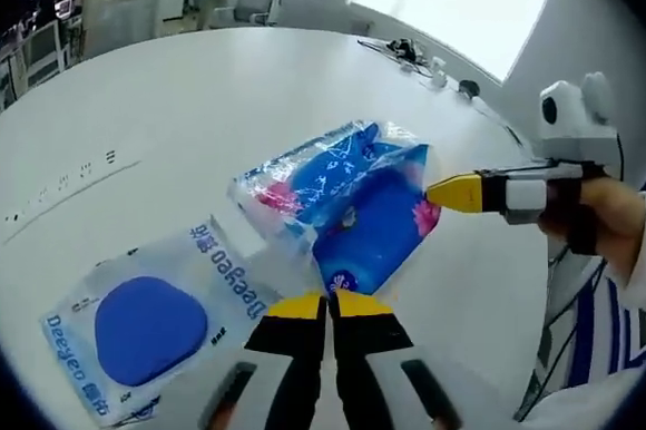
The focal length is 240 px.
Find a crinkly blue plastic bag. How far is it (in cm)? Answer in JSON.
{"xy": [340, 201], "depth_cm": 13.4}
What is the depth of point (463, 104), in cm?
84.2
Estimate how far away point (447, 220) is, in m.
0.30
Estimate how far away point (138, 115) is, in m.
0.26
